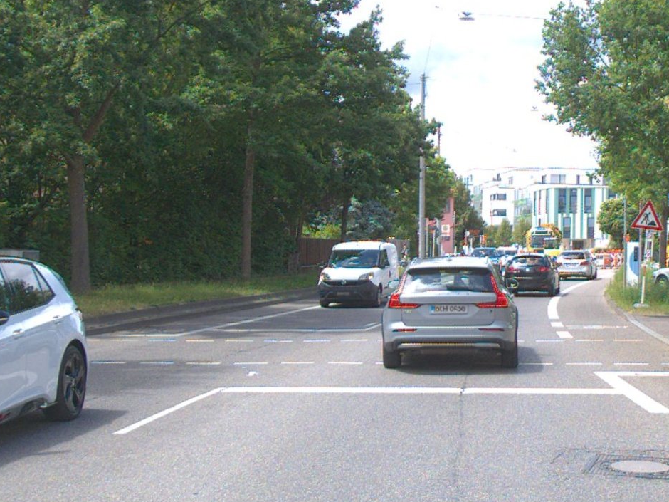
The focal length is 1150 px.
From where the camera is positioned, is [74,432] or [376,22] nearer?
[74,432]

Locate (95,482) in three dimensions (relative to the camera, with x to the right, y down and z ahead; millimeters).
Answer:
(-1625, 1506, 8035)

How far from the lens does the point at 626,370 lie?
49.0 feet

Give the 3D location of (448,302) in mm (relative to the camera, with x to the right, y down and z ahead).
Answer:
(1451, 628, 14626)

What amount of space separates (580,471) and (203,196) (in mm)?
36893

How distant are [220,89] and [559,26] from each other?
10.8 m

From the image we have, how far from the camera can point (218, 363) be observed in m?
16.9

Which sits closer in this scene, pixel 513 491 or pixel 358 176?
pixel 513 491

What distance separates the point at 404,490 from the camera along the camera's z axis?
7575 mm

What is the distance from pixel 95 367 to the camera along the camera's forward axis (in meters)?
11.4

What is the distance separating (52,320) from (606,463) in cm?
517

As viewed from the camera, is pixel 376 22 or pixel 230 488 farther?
pixel 376 22

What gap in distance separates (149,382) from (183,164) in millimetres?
24320

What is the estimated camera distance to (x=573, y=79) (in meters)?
29.5

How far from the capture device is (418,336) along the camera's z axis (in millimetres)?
14671

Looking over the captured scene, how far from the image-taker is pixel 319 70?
3688 cm

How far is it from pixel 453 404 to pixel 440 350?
128 inches

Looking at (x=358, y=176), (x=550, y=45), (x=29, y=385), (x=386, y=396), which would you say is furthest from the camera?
(x=358, y=176)

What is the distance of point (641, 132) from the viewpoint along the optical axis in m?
29.2

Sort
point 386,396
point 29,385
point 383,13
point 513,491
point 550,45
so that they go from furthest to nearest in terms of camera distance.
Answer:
point 383,13, point 550,45, point 386,396, point 29,385, point 513,491

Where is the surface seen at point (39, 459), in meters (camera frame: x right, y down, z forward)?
(-2.25, 1.53, 9.06)

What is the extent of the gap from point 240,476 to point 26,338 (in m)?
2.86

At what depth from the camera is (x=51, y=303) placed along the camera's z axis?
36.8ft
